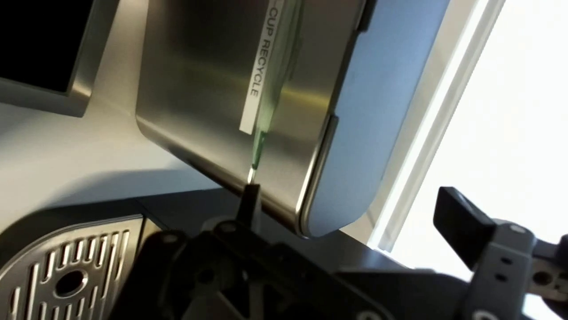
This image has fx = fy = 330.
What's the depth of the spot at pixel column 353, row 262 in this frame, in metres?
0.338

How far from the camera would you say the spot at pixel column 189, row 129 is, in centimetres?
27.4

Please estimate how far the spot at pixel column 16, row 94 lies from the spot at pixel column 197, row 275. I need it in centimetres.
22.6

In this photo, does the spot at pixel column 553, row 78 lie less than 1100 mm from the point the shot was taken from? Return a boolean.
True

